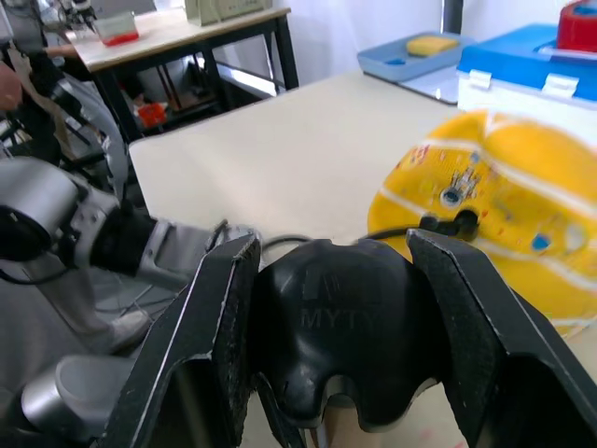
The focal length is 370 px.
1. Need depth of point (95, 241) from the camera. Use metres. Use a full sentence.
The z-distance from the camera to point (95, 241) is 0.299 metres.
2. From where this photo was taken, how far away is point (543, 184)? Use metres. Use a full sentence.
The z-distance from the camera to point (543, 184) is 0.216 metres.
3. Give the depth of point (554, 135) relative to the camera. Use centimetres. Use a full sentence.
Point (554, 135) has a depth from the camera of 22.6 centimetres.
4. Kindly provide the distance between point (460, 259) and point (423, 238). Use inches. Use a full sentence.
The straight-line distance between point (460, 259) and point (423, 238) is 0.5 inches.
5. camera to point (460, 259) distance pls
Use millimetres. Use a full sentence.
Point (460, 259) has a depth from the camera of 72 millimetres.
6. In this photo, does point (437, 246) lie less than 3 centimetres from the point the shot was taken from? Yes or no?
No.
